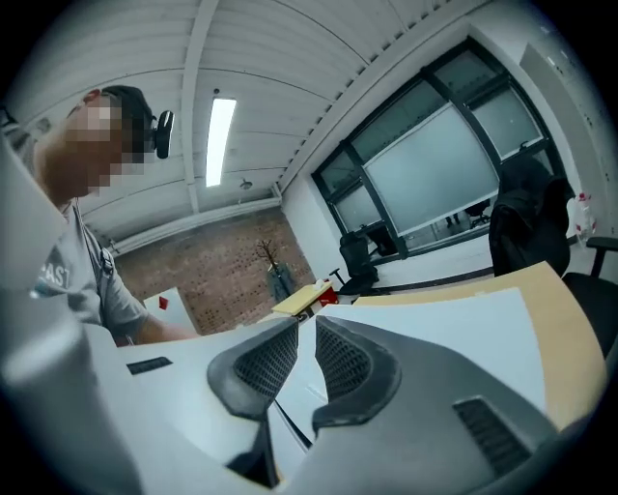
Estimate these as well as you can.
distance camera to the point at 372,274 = 197 cm
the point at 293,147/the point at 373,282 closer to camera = the point at 373,282
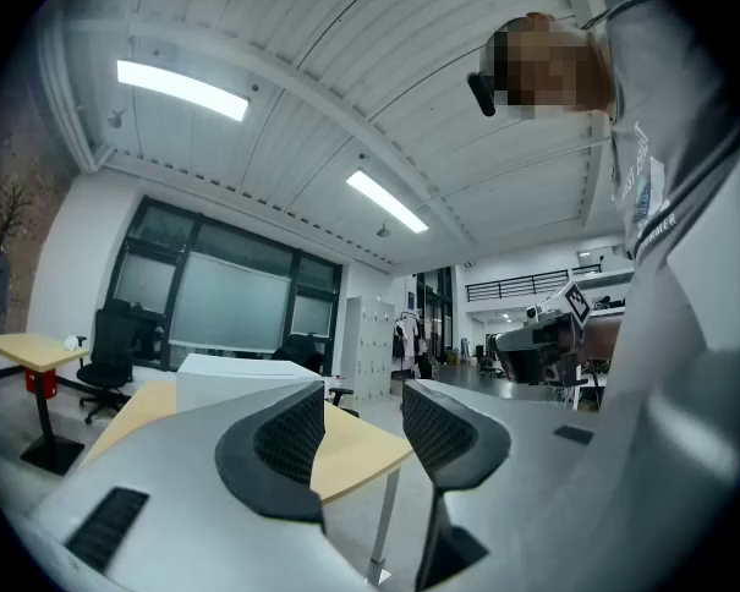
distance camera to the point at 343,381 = 294 cm
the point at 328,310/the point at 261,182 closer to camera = the point at 261,182
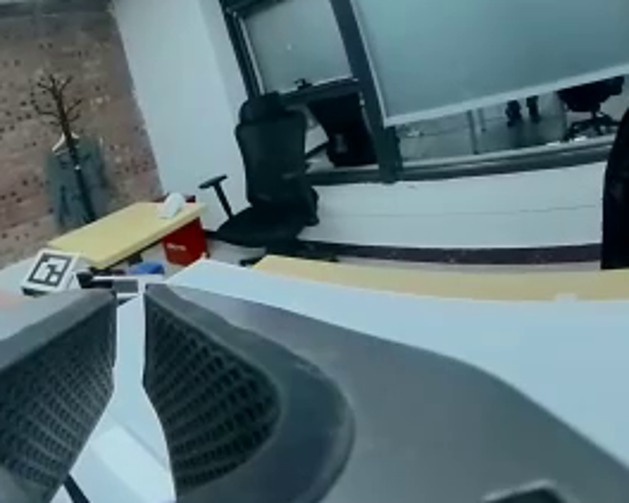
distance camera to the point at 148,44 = 260 cm
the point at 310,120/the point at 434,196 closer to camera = the point at 434,196
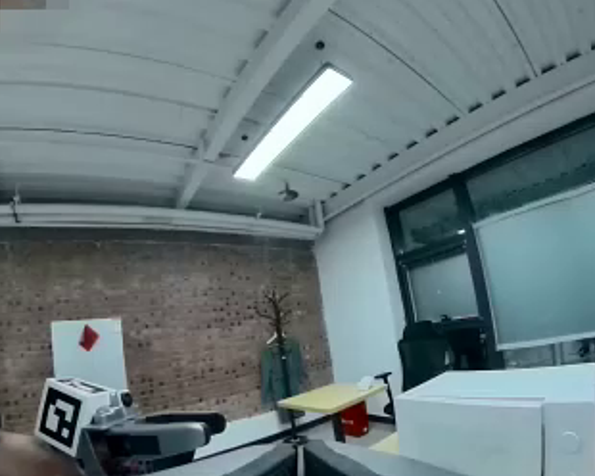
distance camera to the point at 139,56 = 161 cm
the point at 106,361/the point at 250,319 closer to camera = the point at 106,361
